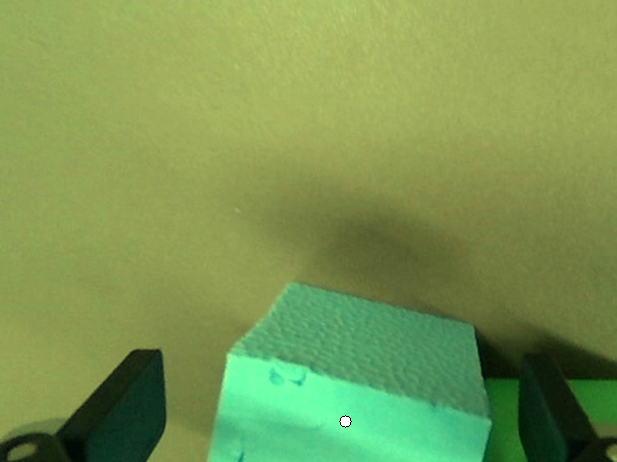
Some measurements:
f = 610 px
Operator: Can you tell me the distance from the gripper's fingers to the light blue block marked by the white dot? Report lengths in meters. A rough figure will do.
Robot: 0.04 m
